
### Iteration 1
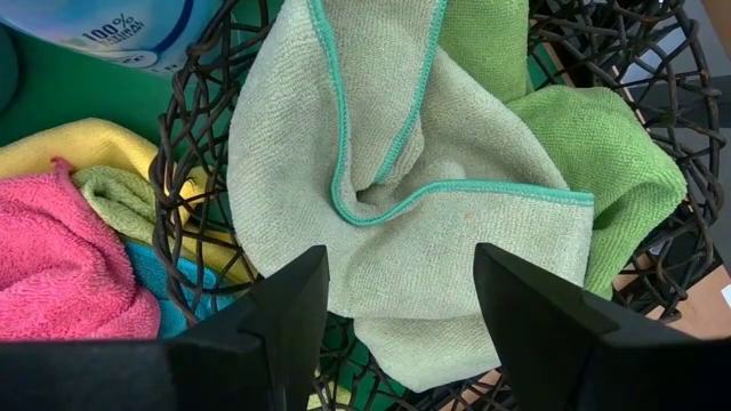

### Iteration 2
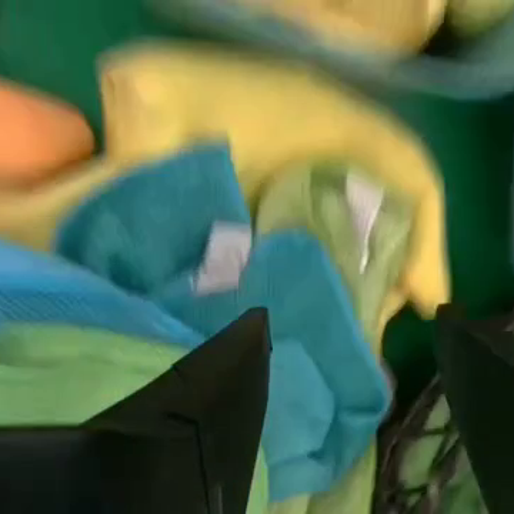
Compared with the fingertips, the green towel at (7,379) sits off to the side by ten centimetres to the left.
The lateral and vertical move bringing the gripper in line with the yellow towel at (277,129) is two centimetres to the left and four centimetres up.
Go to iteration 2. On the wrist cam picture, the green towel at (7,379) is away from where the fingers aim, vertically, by three centimetres down.
